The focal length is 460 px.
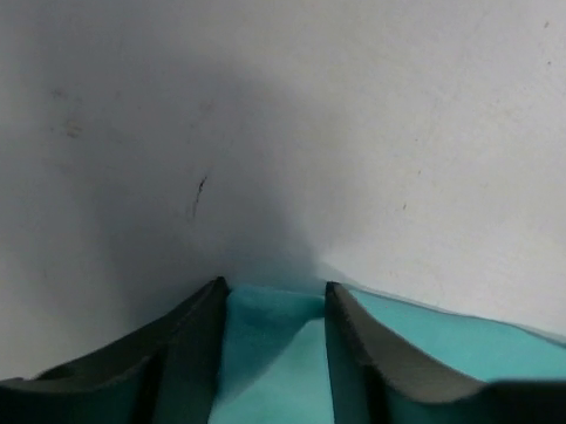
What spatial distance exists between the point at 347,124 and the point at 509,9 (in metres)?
0.06

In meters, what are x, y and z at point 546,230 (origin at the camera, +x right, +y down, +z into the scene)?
(0.135, 0.009, 0.231)

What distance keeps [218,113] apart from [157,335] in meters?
0.06

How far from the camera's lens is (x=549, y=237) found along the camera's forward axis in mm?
235

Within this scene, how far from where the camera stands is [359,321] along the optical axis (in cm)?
10.5

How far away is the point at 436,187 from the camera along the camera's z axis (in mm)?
172

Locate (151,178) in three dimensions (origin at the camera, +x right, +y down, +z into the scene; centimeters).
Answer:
(-3.4, -0.8, 11.9)

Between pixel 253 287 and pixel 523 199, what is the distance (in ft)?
0.43

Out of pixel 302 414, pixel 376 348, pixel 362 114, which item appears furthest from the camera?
pixel 302 414

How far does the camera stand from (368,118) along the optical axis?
14.1 cm

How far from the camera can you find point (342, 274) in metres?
0.17

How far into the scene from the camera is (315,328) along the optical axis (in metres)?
0.17

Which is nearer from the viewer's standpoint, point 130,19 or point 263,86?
point 130,19

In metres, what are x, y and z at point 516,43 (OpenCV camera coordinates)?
(0.077, -0.056, 0.153)

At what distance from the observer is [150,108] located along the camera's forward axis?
0.359 ft

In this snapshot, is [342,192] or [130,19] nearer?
[130,19]

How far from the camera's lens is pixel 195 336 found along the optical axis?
0.11 meters

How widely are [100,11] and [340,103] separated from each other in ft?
0.22

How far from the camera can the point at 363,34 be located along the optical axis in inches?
4.93

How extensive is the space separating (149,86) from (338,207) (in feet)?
0.24

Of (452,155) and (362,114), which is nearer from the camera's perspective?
(362,114)

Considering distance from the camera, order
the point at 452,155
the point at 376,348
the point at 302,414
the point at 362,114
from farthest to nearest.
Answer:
the point at 302,414 → the point at 452,155 → the point at 362,114 → the point at 376,348

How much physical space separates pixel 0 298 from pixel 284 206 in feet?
0.27
